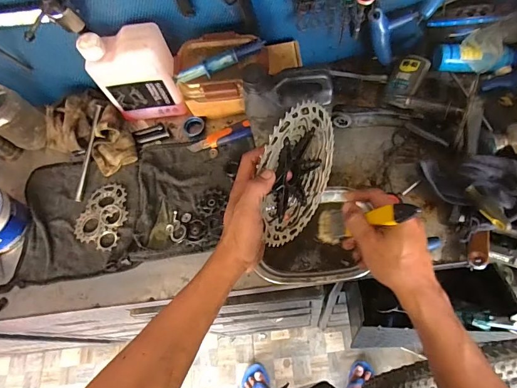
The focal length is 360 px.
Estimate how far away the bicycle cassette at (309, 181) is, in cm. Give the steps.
Edges: (318, 103), (268, 247)
Real span across the view ~ 21.2 cm
Apparent span = sqrt((318 - 268)**2 + (247 - 103)**2) = 152 px
Depth = focal length * real span / apparent span = 360 * 21.2 / 152 = 50.2 cm
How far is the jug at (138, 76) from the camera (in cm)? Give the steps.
Edges: (122, 27), (146, 119)
Real span across the view ~ 16.4 cm
Apparent span = sqrt((146 - 122)**2 + (119 - 27)**2) = 95 px
Depth = focal length * real span / apparent span = 360 * 16.4 / 95 = 62.1 cm
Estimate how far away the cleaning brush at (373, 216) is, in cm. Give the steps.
Edges: (318, 220), (421, 212)
Real span across the view ~ 12.4 cm
Apparent span = sqrt((421 - 318)**2 + (220 - 212)**2) = 103 px
Depth = focal length * real span / apparent span = 360 * 12.4 / 103 = 43.3 cm
